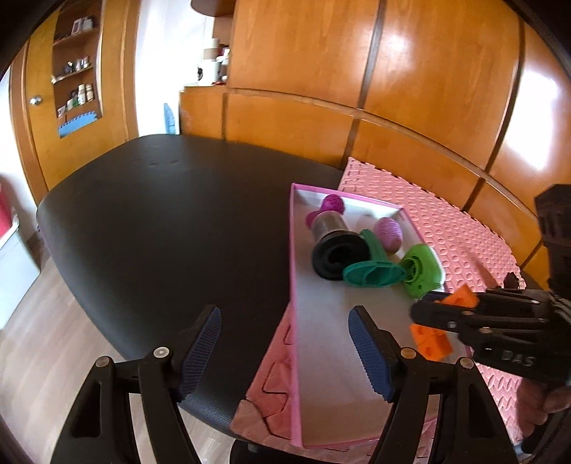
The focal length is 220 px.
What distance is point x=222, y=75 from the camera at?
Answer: approx. 58.5 centimetres
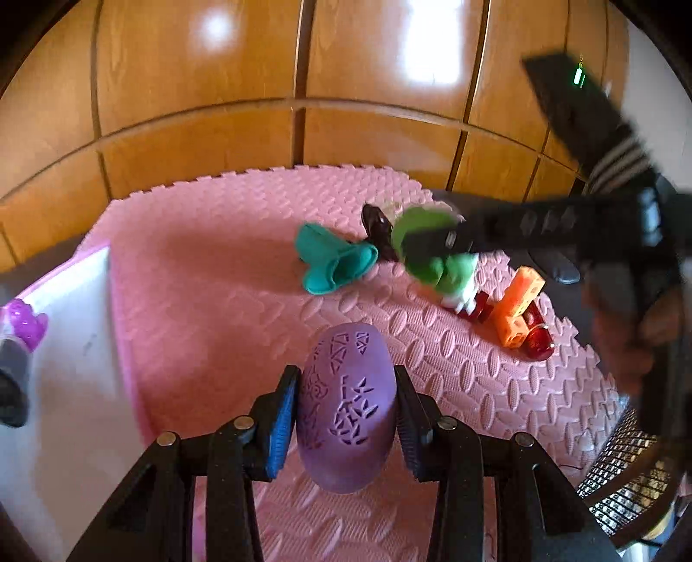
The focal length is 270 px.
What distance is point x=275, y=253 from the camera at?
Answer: approx. 25.6 centimetres
